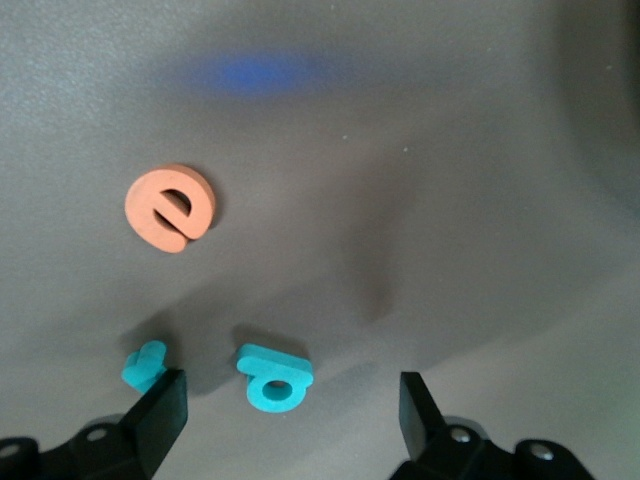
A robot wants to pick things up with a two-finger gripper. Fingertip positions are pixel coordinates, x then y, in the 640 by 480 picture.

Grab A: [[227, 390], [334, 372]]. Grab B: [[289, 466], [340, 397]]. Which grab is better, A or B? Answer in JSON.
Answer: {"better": "A", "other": "misses"}

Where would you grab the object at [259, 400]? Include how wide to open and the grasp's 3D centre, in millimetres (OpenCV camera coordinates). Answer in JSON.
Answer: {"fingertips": [[246, 417], [292, 330]], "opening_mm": 47, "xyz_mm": [-22, 54, 155]}

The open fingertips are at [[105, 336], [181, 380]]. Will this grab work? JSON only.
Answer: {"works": true}

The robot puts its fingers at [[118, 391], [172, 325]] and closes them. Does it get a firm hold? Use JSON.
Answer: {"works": true}

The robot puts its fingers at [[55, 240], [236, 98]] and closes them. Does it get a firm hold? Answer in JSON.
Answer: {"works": false, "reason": "slips"}

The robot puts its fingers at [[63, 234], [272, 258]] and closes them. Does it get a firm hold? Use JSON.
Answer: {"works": false, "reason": "slips"}

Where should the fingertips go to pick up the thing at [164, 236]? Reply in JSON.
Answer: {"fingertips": [[99, 159], [236, 244]]}

